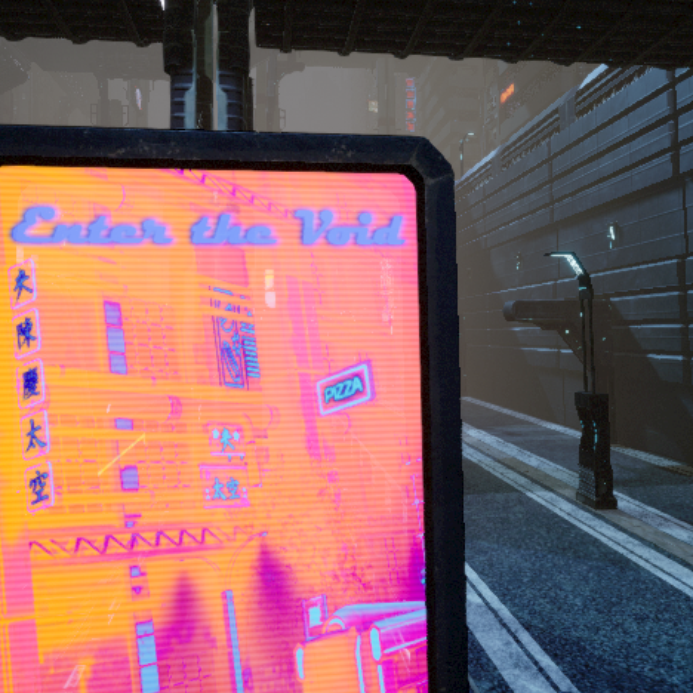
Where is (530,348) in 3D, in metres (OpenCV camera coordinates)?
(8.27, 0.01, 22.19)

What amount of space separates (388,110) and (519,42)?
5449cm

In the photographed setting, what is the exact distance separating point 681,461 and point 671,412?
4.65 ft

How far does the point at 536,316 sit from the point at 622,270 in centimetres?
319

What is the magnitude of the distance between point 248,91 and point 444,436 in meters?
10.1

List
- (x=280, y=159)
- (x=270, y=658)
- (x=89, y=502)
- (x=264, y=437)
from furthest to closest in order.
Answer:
(x=264, y=437) → (x=89, y=502) → (x=270, y=658) → (x=280, y=159)

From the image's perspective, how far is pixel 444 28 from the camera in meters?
9.39

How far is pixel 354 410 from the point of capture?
79.0 feet

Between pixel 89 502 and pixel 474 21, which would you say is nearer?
pixel 89 502

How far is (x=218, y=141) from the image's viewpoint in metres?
2.12

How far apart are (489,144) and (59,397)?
5023cm

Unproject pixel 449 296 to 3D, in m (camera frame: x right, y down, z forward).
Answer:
(0.49, -0.25, 2.33)

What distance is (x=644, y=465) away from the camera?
47.9ft

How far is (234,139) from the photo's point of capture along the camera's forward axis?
6.98 feet

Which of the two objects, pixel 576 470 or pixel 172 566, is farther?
pixel 576 470

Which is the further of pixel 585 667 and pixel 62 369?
pixel 62 369

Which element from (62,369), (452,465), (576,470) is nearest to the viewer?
(452,465)

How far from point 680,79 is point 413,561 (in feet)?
55.8

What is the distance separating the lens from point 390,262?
148ft

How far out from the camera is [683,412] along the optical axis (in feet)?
48.5

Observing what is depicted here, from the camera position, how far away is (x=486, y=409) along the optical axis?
2451 centimetres

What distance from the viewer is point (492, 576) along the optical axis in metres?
8.10

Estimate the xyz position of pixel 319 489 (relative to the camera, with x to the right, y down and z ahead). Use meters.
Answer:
(-0.71, 3.48, 11.99)
